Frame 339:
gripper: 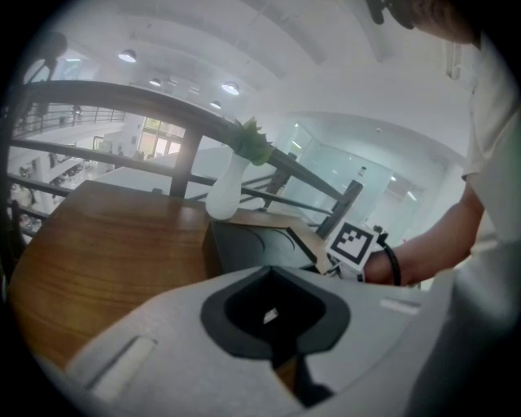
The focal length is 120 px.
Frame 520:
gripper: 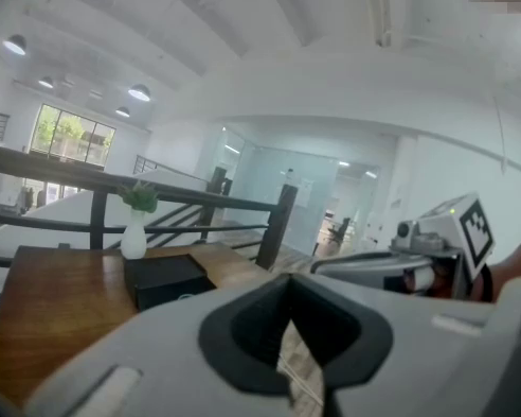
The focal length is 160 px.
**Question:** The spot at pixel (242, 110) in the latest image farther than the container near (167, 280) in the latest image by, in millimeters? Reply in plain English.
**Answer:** The depth of the spot at pixel (242, 110) in the latest image exceeds that of the container near (167, 280) in the latest image by 1953 mm.

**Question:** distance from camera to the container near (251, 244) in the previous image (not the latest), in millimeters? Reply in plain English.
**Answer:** By my estimate, the container near (251, 244) in the previous image (not the latest) is 257 mm from the camera.

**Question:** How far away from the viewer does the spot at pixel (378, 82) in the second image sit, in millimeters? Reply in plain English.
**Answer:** Measured from the camera, the spot at pixel (378, 82) in the second image is 1251 mm away.

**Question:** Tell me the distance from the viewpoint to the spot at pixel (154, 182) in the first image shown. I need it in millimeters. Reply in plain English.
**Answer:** The distance between the lens and the spot at pixel (154, 182) in the first image shown is 1418 mm.

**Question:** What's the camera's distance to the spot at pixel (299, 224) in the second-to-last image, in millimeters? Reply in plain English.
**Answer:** The camera sees the spot at pixel (299, 224) in the second-to-last image at a depth of 715 mm.

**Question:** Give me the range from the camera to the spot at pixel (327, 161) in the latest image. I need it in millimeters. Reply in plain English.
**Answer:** From the lens, the spot at pixel (327, 161) in the latest image is about 3603 mm away.

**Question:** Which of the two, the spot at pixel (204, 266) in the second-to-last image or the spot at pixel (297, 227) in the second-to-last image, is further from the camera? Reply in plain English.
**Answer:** Ranking the spot at pixel (204, 266) in the second-to-last image and the spot at pixel (297, 227) in the second-to-last image by depth, the farther comes out as the spot at pixel (297, 227) in the second-to-last image.

